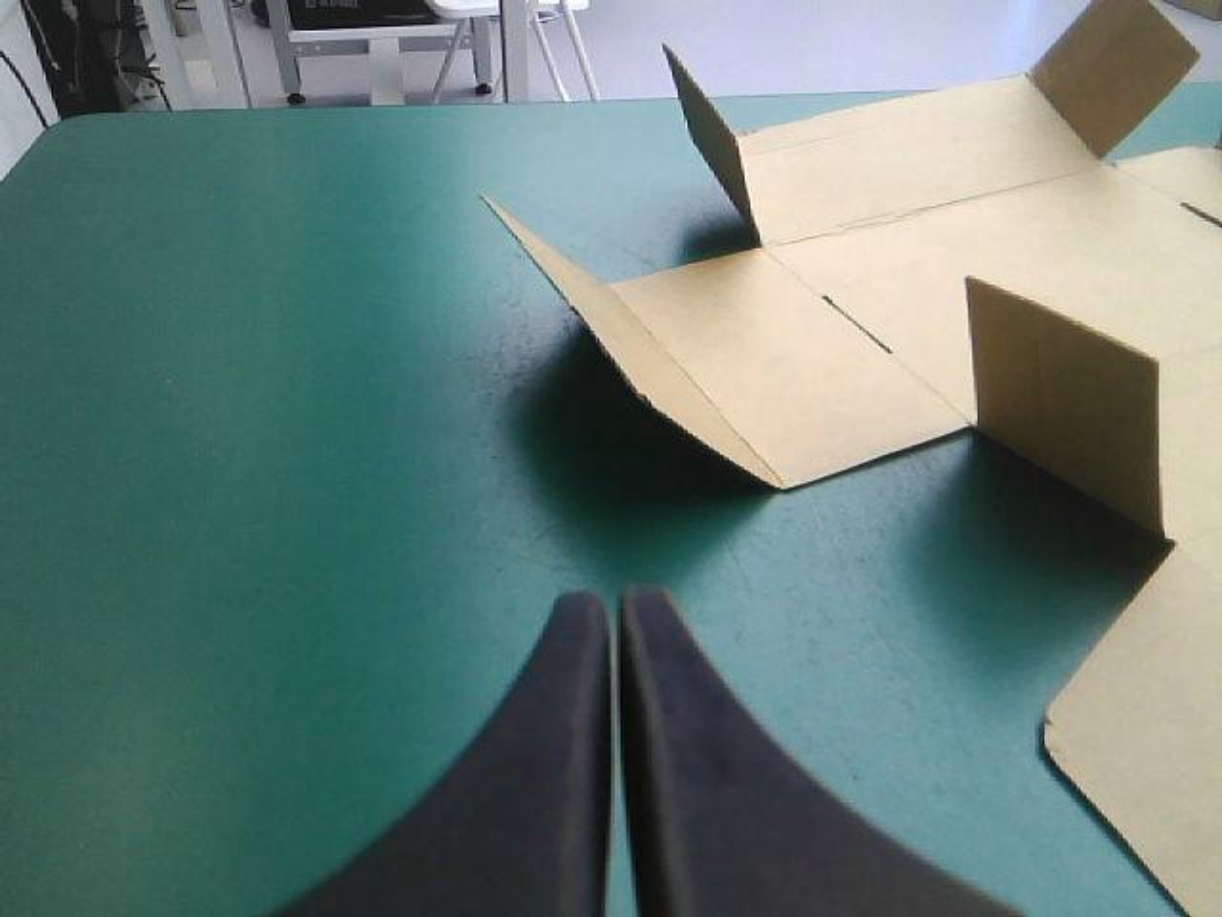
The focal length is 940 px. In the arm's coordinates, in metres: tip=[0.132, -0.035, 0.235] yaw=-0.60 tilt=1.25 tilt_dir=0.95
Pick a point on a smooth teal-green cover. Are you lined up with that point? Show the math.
Smooth teal-green cover: pixel (319, 447)
Where the gripper would land if lowered straight down: below the picture
Offset right in the picture ≈ -0.117 m
Offset up in the picture ≈ 0.245 m
Picture right, in the arm's axes = (cos(yaw), sin(yaw)) = (cos(-0.60), sin(-0.60)) = (0.825, -0.565)
Picture up, in the arm's axes = (-sin(yaw), cos(yaw)) = (0.565, 0.825)
Move = offset right * picture right + offset up * picture up = -0.117 * (0.825, -0.565) + 0.245 * (0.565, 0.825) = (0.042, 0.268) m
Target = tip + move = (0.132, -0.035) + (0.042, 0.268) = (0.174, 0.233) m
Length of the move = sqrt(0.042^2 + 0.268^2) = 0.271 m
Lined up (within 0.02 m)? 0.271 >= 0.02, so no
